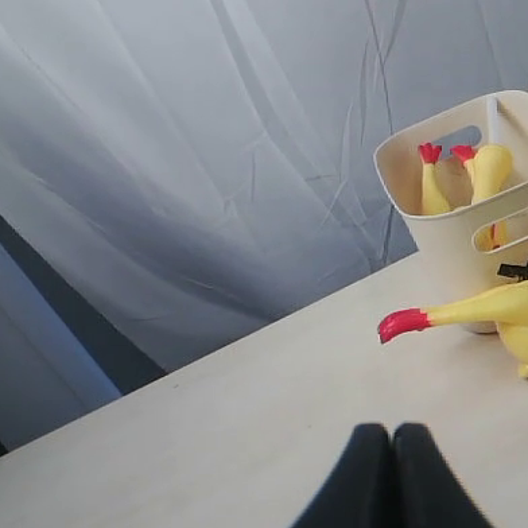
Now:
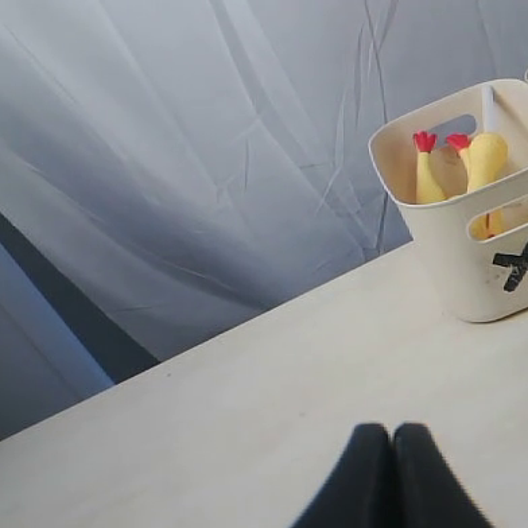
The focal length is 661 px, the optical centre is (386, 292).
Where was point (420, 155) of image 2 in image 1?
[426, 167]
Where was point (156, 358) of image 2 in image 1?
[164, 370]
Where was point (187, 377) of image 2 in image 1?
[194, 388]
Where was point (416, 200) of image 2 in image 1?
[422, 211]
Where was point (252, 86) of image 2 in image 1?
[259, 99]
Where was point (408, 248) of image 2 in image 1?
[414, 259]
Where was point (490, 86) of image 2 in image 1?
[495, 98]
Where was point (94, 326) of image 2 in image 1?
[102, 338]
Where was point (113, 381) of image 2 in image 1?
[121, 393]
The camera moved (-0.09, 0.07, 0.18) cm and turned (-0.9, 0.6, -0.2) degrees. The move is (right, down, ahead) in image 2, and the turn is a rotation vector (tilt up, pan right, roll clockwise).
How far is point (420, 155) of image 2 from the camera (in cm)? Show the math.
Match in image 1: (426, 167)
Lens distortion: small
Without the rotation = (426, 167) rotated by (0.9, -0.6, 0.2) degrees = (420, 156)
Parallax in y = 156 − 155 = 1 px, too small to triangulate
Depth by eye ≈ 73.3 cm
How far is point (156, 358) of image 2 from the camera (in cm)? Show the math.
Match in image 1: (164, 370)
Lens distortion: small
Without the rotation = (164, 370) rotated by (0.9, -0.6, 0.2) degrees = (156, 359)
Parallax in y = 359 − 358 = 1 px, too small to triangulate
Depth by eye ≈ 111.9 cm
